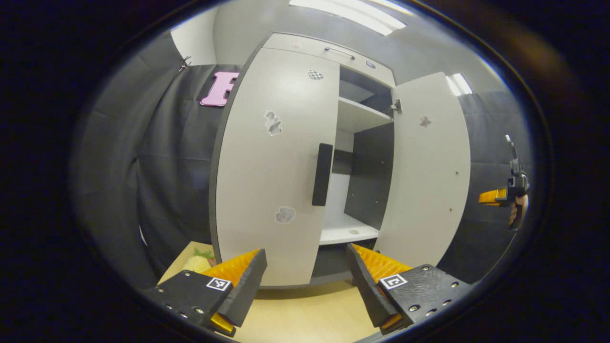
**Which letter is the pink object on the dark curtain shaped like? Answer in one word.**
F

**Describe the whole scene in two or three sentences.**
A pale cabinet with a dark side stands in front of dark curtains, with its right door open to show shelves inside. Two gripper fingers with orange inner parts reach in from the bottom of the view. A pink letter hangs to the left of the cabinet, and another device with an orange part is visible at the far right.

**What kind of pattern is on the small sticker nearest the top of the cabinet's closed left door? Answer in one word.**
Checkered

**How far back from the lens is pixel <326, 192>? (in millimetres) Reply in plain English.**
Roughly 326 mm from the viewpoint.

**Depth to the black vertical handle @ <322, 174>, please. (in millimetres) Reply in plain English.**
Around 322 mm.

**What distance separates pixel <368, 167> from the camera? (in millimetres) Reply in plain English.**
580 mm or so.

